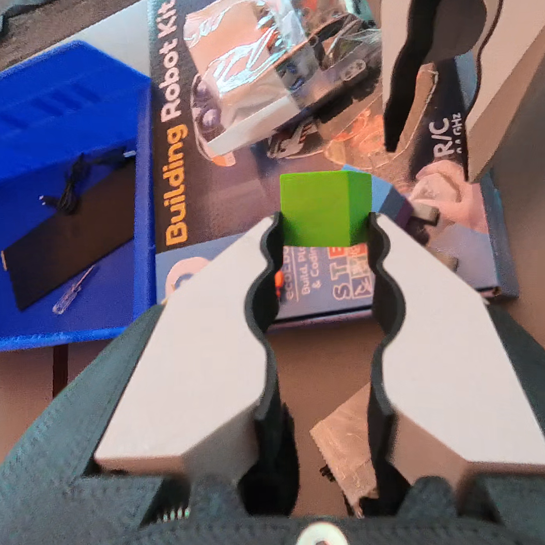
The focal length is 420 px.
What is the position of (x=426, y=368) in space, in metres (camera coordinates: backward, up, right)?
(-0.075, -0.018, 0.030)

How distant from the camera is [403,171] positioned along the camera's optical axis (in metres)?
0.226

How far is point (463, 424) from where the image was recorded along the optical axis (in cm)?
6.5

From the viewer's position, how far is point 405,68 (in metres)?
0.178

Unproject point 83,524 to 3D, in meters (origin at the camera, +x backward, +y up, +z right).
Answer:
(-0.060, -0.033, -0.024)

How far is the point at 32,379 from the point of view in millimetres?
449

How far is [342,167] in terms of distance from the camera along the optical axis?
0.803 ft

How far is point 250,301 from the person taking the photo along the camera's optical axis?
9.6 cm

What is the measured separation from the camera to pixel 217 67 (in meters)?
0.265

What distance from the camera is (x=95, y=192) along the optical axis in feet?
1.417

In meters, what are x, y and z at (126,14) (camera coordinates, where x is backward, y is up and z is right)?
(-0.454, 0.273, -0.147)

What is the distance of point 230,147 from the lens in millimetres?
257

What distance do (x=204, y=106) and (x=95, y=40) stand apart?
0.254 m
